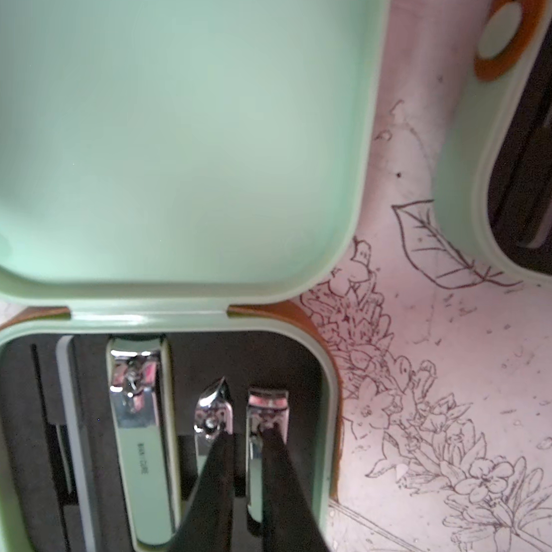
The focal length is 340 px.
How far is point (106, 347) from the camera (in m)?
0.098
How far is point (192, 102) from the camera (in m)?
0.078
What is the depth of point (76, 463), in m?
0.107
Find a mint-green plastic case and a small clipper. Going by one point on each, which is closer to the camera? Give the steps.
Mint-green plastic case: pixel (124, 125), depth: about 7.8 cm
Small clipper: pixel (137, 359), depth: about 9.8 cm
Compare the depths: 7.8 < 9.8
Closer to the camera: mint-green plastic case
